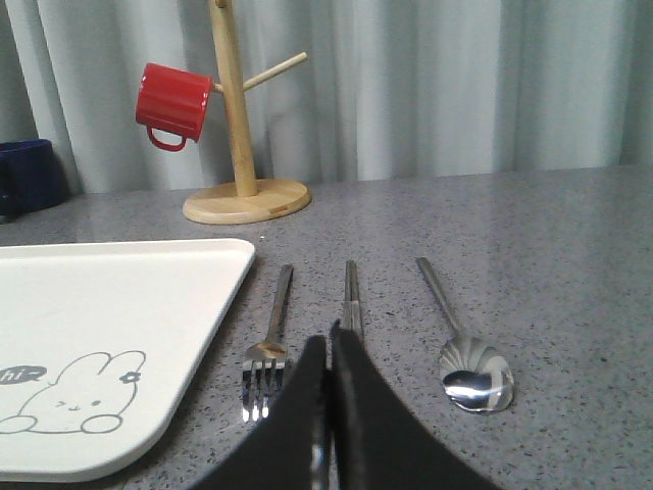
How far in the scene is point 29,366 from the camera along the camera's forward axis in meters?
0.31

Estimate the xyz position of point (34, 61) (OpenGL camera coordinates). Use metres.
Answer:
(-0.372, 0.220, -0.651)

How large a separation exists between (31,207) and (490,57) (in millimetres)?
594

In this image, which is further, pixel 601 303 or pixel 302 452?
pixel 601 303

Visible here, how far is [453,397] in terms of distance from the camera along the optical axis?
25.6cm

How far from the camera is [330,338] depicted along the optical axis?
1.035ft

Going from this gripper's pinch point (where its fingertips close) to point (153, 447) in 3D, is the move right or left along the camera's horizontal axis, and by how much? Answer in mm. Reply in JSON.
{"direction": "left", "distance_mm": 83}

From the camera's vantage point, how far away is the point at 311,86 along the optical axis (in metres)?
0.64

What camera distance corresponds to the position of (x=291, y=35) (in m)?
0.61

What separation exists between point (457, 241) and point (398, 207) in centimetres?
11.3

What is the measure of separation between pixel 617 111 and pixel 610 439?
1.716 feet

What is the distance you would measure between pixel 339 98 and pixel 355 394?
1.973 feet

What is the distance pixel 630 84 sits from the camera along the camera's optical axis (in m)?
0.62

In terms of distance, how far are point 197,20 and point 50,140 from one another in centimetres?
26.6

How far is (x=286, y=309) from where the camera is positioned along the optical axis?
35.7 centimetres

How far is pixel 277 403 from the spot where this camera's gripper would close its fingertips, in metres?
0.04

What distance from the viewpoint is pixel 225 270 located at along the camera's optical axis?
16.66 inches

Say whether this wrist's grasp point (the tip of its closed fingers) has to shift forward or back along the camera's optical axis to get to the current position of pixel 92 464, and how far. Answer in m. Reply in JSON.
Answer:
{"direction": "forward", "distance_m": 0.098}

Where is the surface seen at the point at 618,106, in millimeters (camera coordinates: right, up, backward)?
(363, 156, -624)

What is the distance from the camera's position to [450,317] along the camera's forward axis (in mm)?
328

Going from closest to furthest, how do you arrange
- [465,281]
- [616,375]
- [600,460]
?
[600,460] → [616,375] → [465,281]

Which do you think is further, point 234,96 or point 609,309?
point 234,96

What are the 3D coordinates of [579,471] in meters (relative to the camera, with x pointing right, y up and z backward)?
(0.106, -0.099, -0.211)

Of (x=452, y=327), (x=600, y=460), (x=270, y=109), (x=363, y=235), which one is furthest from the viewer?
(x=270, y=109)

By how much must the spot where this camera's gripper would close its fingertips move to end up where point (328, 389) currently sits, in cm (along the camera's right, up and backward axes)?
(-0.2, 0.4, 2.7)

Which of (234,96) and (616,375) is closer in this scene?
(616,375)

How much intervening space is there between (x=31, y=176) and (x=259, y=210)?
304 millimetres
